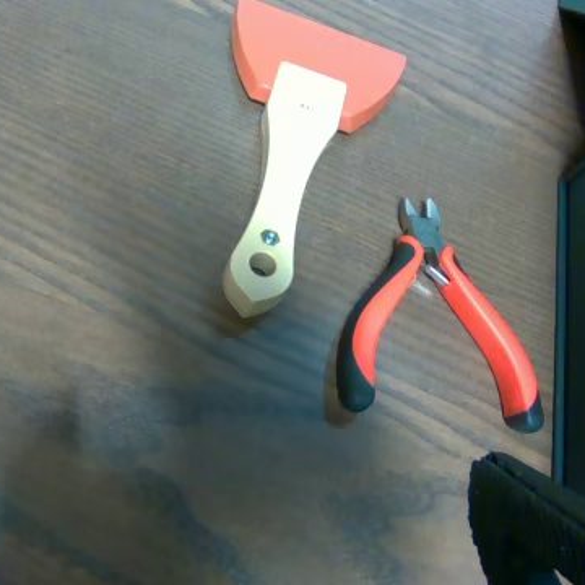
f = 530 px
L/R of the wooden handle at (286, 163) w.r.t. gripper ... Right.
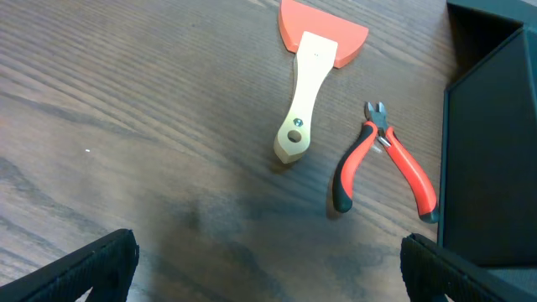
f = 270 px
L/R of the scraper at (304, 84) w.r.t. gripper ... Right.
